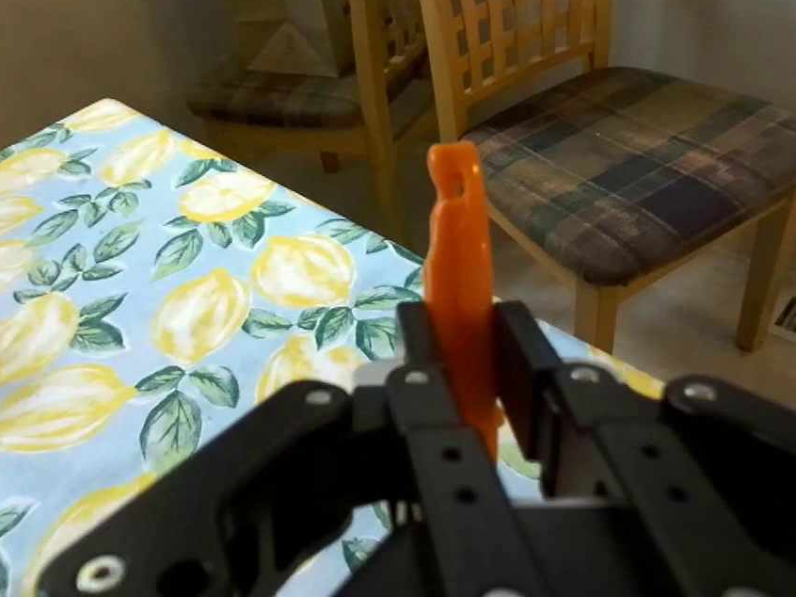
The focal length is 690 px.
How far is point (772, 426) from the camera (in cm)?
10.9
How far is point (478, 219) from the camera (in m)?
0.162
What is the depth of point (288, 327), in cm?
44.2
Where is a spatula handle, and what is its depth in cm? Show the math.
Position in the image: (459, 297)
Edge pixels: (425, 303), (493, 299)
Size in the image = √((493 - 425)² + (303 - 299)²) = 68 px
Actual size ≈ 1.6 cm
Distance = focal length × actual size / size in the image = 690 × 1.6 / 68 = 16.2 cm
